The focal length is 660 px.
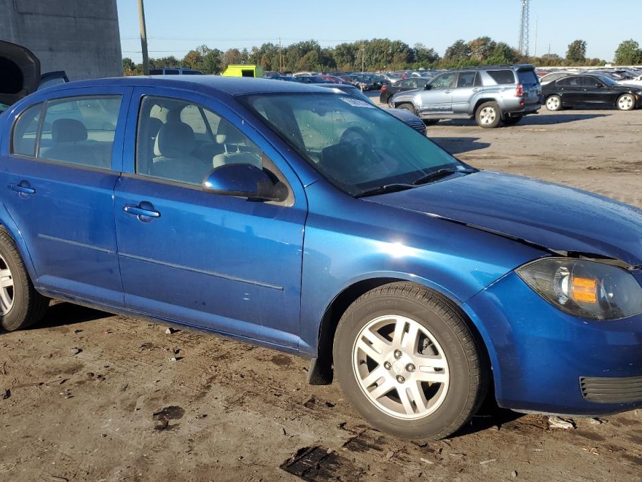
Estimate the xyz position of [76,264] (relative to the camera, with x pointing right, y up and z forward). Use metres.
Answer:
(-1.52, -0.15, 4.11)

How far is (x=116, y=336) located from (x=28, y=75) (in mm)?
4669

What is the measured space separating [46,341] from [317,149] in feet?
7.74

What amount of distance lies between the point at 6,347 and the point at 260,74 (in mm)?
28324

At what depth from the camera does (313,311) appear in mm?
3279

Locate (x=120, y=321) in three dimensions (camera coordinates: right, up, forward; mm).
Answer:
(-1475, -591, 4852)

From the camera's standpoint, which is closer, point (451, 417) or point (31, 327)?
point (451, 417)

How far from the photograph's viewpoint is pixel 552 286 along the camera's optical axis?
9.37 ft

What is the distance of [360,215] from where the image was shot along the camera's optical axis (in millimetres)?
3203

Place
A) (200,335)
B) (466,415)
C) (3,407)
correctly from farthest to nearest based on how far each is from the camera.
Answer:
1. (200,335)
2. (3,407)
3. (466,415)

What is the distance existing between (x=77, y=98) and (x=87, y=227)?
3.03 feet

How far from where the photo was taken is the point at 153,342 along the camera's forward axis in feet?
14.6

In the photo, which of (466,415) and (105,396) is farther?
(105,396)

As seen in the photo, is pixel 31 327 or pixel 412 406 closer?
pixel 412 406

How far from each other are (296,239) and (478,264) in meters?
0.90

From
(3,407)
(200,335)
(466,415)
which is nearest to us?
(466,415)

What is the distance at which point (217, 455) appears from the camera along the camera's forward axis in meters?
3.06

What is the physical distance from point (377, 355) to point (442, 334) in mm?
361

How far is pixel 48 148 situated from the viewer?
435cm

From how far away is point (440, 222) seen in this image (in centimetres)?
309

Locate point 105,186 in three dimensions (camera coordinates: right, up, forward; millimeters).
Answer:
(-1261, 321, 3903)

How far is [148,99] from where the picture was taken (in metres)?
3.94

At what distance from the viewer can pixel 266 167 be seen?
3.47m
